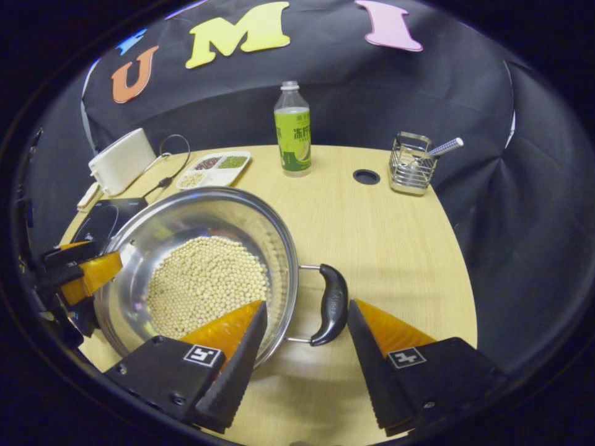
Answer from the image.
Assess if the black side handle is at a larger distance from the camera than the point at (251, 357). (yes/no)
yes

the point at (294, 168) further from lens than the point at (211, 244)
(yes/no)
yes

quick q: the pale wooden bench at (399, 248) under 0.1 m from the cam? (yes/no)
no

